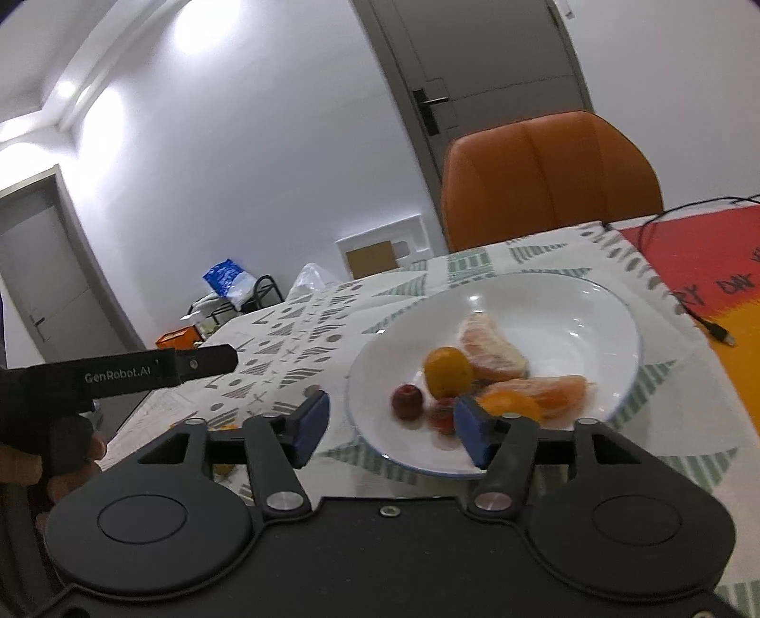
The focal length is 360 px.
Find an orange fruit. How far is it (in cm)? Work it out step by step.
Location: (447, 368)
Edge pixels: (425, 378), (471, 365)
Apparent size = √((471 − 425)² + (378 − 365)²) = 48 px
Real size ≈ 3.2 cm
Distance = focal length × real size / apparent size = 360 × 3.2 / 48 = 24.0 cm
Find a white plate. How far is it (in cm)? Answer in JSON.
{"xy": [568, 324], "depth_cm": 24.7}
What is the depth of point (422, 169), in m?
1.539
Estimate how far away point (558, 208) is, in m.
0.664
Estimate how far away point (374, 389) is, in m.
0.254
